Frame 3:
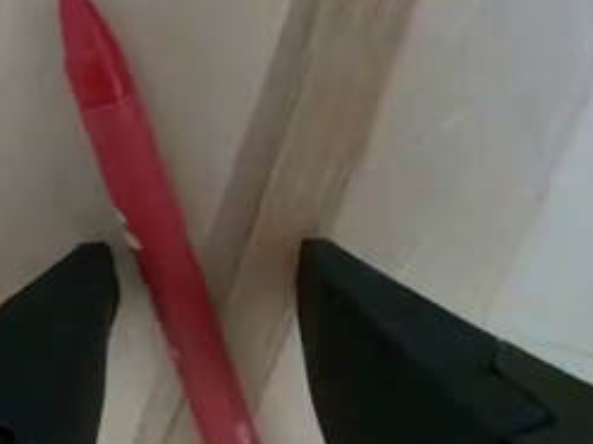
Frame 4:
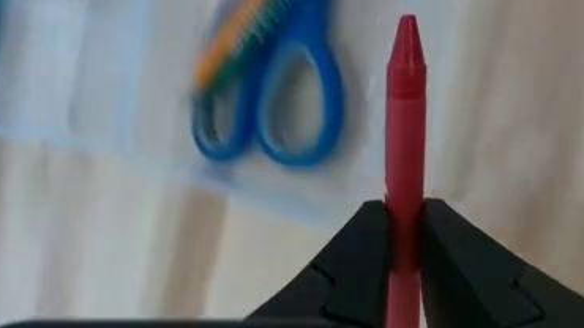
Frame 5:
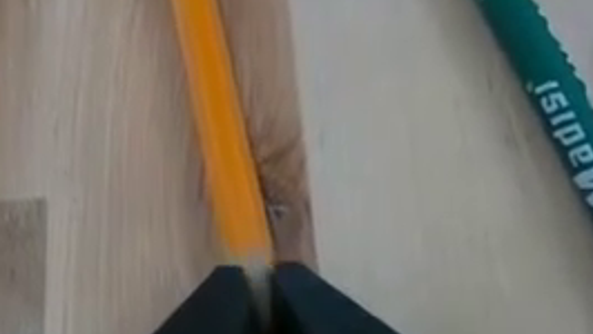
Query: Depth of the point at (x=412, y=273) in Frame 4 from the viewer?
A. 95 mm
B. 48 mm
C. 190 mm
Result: A.
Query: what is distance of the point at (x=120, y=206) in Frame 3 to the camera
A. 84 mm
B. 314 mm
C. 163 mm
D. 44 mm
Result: A.
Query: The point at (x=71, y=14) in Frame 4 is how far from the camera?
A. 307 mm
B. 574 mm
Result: A.
